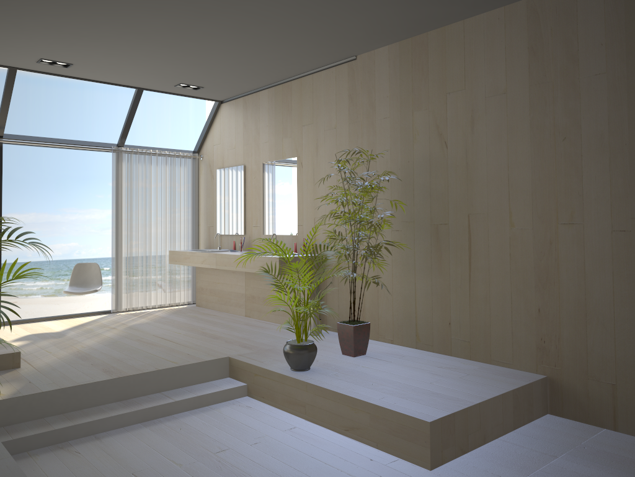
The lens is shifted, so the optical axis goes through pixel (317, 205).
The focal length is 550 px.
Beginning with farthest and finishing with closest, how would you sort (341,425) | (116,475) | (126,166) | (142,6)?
(126,166), (142,6), (341,425), (116,475)

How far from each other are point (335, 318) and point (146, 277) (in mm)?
2846

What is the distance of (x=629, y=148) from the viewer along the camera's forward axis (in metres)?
3.53

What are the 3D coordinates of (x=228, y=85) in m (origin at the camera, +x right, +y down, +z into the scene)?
(-1.06, -1.42, 6.51)

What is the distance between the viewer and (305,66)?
575 cm

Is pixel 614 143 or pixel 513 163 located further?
pixel 513 163

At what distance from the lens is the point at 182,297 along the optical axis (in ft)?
24.5

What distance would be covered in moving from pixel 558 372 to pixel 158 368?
9.64 ft

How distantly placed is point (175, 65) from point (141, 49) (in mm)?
544

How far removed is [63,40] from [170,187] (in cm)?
281

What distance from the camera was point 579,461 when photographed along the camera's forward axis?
123 inches

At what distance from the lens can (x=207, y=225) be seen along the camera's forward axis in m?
7.57

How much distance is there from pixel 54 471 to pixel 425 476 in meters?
2.04

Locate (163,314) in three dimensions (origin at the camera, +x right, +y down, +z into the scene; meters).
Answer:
(-1.91, 1.35, 6.82)

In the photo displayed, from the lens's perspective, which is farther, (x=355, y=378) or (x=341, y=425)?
(x=355, y=378)

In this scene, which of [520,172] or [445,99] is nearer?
[520,172]

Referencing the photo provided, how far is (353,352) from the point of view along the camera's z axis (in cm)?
451

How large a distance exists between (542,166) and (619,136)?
54 centimetres

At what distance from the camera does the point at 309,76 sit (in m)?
5.96

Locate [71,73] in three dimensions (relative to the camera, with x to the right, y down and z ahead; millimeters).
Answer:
(-2673, -1428, 5953)

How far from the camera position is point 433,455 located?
3.04 metres

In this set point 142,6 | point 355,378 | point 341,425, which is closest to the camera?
point 341,425

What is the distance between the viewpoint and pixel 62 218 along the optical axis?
16.0 meters
